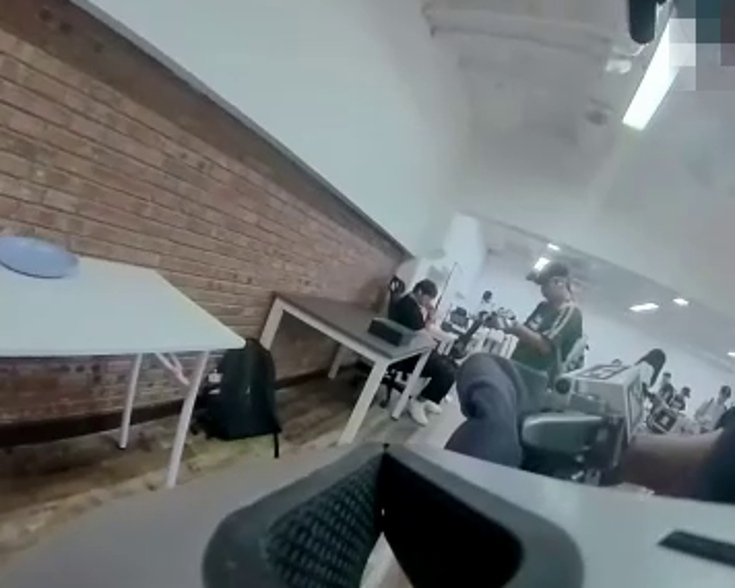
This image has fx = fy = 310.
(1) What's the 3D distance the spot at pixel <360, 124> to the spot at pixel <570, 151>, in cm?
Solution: 298 cm
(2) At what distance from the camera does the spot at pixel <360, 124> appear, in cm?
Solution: 177 cm
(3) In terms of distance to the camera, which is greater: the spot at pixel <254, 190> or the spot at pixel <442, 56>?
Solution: the spot at pixel <442, 56>
